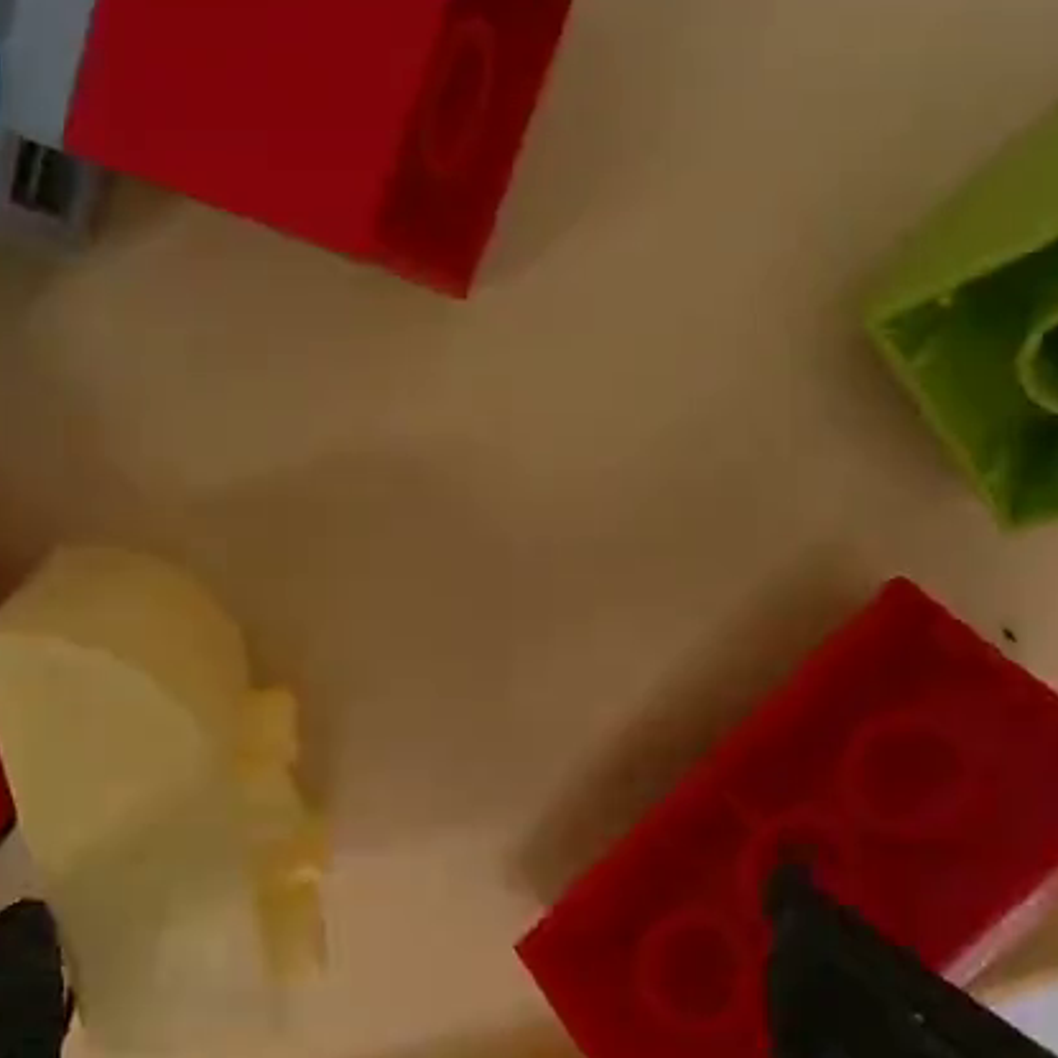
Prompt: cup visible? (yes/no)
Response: No.

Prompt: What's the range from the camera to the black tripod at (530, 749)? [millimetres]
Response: There isn't a black tripod in this view.

Prompt: Point to a red block.
Response: (862, 847)

